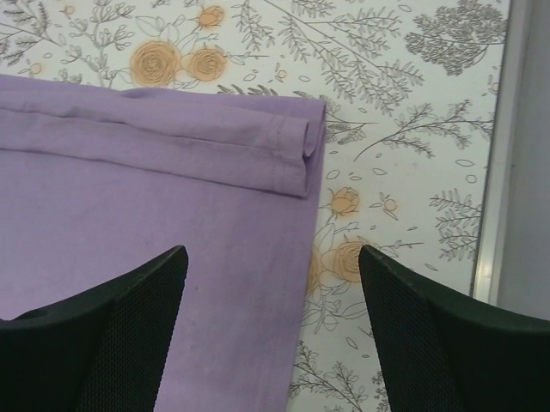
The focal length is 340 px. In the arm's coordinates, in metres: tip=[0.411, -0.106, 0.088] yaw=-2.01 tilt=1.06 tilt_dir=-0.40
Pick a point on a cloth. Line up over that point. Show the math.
Cloth: pixel (115, 178)
Spot straight below the gripper: (281, 259)
Offset right in the picture ≈ -0.118 m
Offset up in the picture ≈ 0.057 m
Picture right, in the arm's axes = (cos(yaw), sin(yaw)) = (cos(-2.01), sin(-2.01)) = (-0.425, -0.905)
Picture up, in the arm's axes = (-sin(yaw), cos(yaw)) = (0.905, -0.425)
Move = offset right × picture right + offset up × picture up = -0.118 × (-0.425, -0.905) + 0.057 × (0.905, -0.425) = (0.102, 0.083) m
Target = tip + move = (0.411, -0.106) + (0.102, 0.083) = (0.513, -0.023) m
Distance to move = √(0.102² + 0.083²) = 0.132 m
Lined up before moving (within 0.02 m)? 0.132 ≥ 0.02, so no
